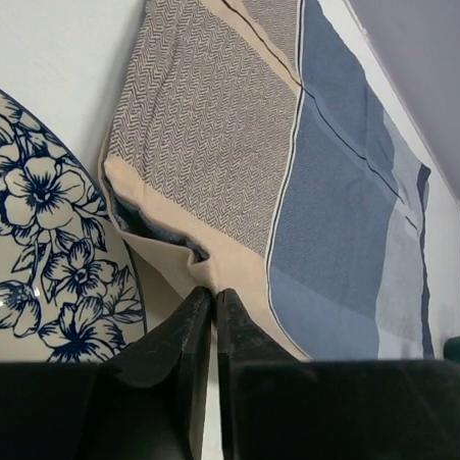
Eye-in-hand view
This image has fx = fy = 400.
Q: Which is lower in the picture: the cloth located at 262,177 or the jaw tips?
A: the jaw tips
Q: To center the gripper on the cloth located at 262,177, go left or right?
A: right
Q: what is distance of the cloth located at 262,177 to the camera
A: roughly 29.8 cm
